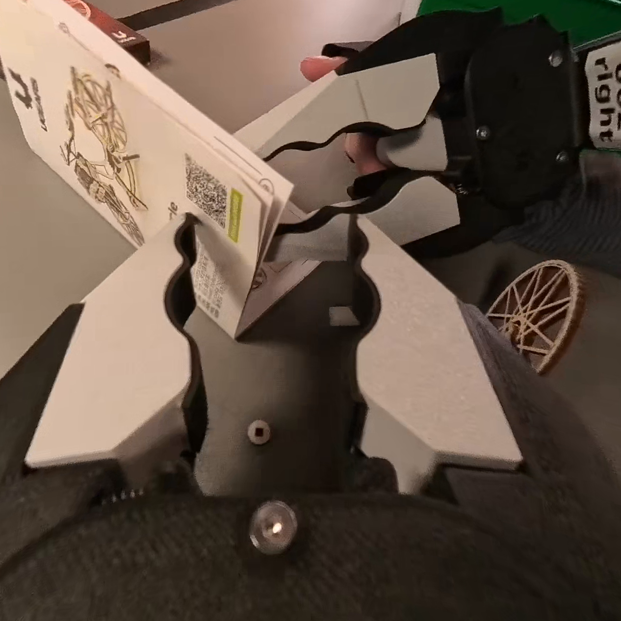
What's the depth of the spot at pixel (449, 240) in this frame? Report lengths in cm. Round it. 17
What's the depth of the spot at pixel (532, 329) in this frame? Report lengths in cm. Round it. 16
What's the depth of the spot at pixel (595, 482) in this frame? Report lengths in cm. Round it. 7
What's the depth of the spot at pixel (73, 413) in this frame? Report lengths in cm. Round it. 7
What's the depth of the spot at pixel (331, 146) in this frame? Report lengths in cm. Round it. 27
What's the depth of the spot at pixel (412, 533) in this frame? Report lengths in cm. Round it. 6
